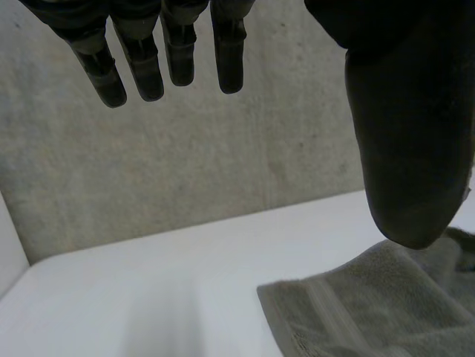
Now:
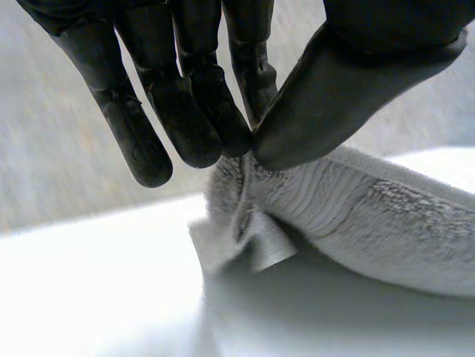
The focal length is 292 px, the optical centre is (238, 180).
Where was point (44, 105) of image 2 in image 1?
[98, 149]
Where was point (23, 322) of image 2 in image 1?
[91, 337]
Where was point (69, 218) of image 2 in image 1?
[118, 239]
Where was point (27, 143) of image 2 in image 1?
[86, 180]
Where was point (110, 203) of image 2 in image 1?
[151, 226]
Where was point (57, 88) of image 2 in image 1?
[108, 135]
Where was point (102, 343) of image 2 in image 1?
out of view
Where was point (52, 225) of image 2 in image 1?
[105, 245]
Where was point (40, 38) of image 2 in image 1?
[95, 96]
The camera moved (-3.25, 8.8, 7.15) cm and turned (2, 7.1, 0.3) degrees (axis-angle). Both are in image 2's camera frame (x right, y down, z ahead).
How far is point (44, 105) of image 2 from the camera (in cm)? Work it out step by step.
Match in image 1: (98, 149)
Lens distortion: small
With the camera's turn undone = (98, 149) rotated by (-2, -7.1, -0.3) degrees = (51, 158)
Disparity in y = 158 - 105 = 53 px
Pixels from centre = 158 - 180 = -22 px
Depth = (focal length × move down - pixels from centre × move ahead) / disparity = (292 × 8.8 - (-22) × 7.15) / 53 = (2569.6 - (-157.3)) / 53 = 2726.9 / 53 = 51.5 cm
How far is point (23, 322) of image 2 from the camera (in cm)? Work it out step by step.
Match in image 1: (91, 337)
Lens distortion: small
With the camera's turn undone = (91, 337) rotated by (-2, -7.1, -0.3) degrees = (40, 364)
Disparity in y = 364 - 322 = 42 px
Pixels from centre = 364 - 180 = 184 px
Depth = (focal length × move down - pixels from centre × move ahead) / disparity = (292 × 8.8 - 184 × 7.15) / 42 = (2569.6 - 1315.6) / 42 = 1254 / 42 = 29.9 cm
